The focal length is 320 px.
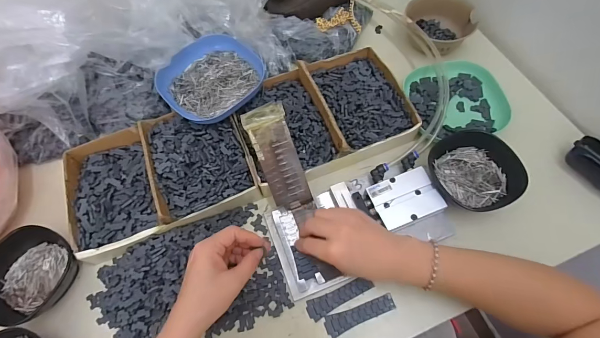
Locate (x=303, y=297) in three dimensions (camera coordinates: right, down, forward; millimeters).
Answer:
(4, 155, 386)

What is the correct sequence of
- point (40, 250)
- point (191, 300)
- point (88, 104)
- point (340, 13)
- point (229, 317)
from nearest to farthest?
point (191, 300) → point (229, 317) → point (40, 250) → point (88, 104) → point (340, 13)

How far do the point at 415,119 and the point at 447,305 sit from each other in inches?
9.44

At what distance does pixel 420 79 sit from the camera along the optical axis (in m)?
0.517

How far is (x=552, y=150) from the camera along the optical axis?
452mm

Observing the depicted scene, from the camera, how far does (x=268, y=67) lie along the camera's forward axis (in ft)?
1.613

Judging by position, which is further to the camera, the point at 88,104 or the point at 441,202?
the point at 88,104

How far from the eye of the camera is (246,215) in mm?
440

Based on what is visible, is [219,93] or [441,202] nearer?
[441,202]

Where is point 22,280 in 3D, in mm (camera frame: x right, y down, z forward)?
(-349, 139, 402)

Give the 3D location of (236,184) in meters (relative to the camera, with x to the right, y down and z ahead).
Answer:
(-0.086, 0.021, 0.431)

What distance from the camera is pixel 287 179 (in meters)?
0.414

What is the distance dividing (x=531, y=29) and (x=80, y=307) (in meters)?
0.772

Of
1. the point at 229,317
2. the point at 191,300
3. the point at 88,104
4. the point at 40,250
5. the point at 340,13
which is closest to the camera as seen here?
the point at 191,300

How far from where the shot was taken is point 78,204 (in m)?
0.426

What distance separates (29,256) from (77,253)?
88mm

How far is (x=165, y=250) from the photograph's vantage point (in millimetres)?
398

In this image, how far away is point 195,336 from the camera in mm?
305

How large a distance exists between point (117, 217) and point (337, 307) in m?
0.308

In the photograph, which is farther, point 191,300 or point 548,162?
point 548,162

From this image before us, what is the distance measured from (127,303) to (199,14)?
0.430 meters

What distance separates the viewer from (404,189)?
40.8cm
